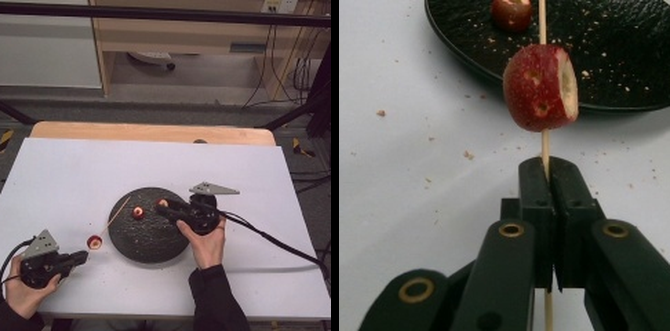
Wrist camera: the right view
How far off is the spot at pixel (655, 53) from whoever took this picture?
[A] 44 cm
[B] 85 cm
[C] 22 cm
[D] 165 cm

[C] 22 cm

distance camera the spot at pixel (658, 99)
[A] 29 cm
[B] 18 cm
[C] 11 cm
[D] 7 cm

[B] 18 cm

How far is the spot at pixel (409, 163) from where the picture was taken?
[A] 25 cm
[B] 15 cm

[B] 15 cm

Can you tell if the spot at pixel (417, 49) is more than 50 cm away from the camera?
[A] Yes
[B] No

[B] No

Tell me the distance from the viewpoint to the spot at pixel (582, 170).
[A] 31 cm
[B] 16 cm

[B] 16 cm

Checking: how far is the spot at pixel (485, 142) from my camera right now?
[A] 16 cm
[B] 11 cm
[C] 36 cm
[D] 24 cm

[A] 16 cm

